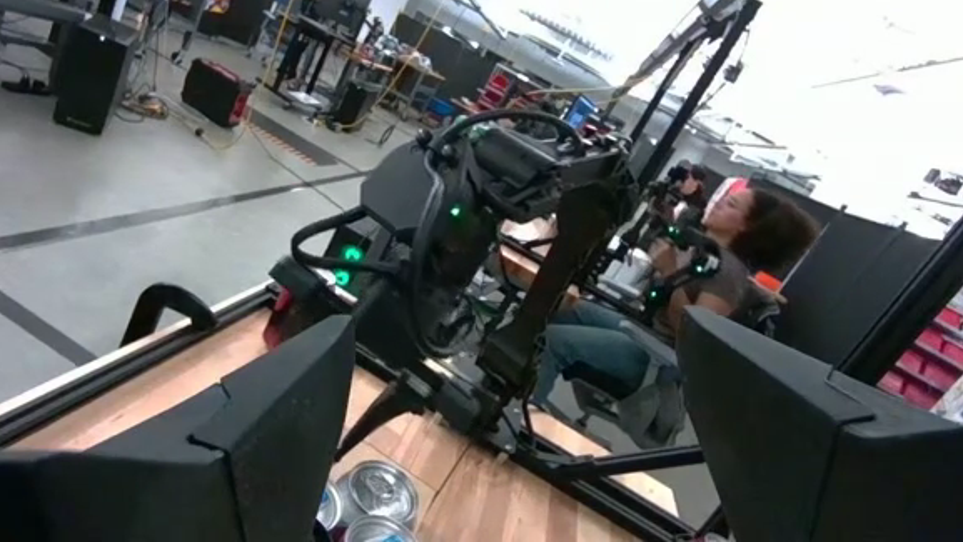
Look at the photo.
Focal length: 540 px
(1) In the frame, is the silver can @ (376, 489) right or left of the jaws? Answer in JSON.
Solution: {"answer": "left"}
(2) is the silver-topped can @ (332, 517) on the left or right of the robot's hand in this shot? Answer in JSON.
Solution: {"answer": "left"}
